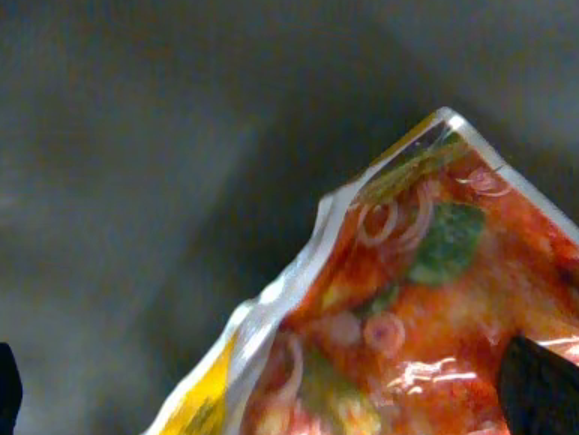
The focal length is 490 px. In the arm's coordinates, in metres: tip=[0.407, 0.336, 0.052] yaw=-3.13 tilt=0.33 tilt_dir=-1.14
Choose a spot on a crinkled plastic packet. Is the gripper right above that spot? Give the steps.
Crinkled plastic packet: pixel (342, 378)
Spot straight below the gripper: (265, 340)
Error right in the picture: about 0.018 m
Error up in the picture: about -0.008 m
Picture right, in the arm's axes = (cos(yaw), sin(yaw)) = (cos(-3.13), sin(-3.13)) = (-1.000, -0.012)
Picture up, in the arm's axes = (-sin(yaw), cos(yaw)) = (0.012, -1.000)
Move = error right * picture right + error up * picture up = 0.018 * (-1.000, -0.012) + (-0.008) * (0.012, -1.000) = (-0.018, 0.008) m
New position = tip + move = (0.407, 0.336) + (-0.018, 0.008) = (0.389, 0.344) m
Length of the move = sqrt((-0.018)^2 + 0.008^2) = 0.01970 m
Lined up (within 0.02 m)? 0.01970 < 0.02, so yes
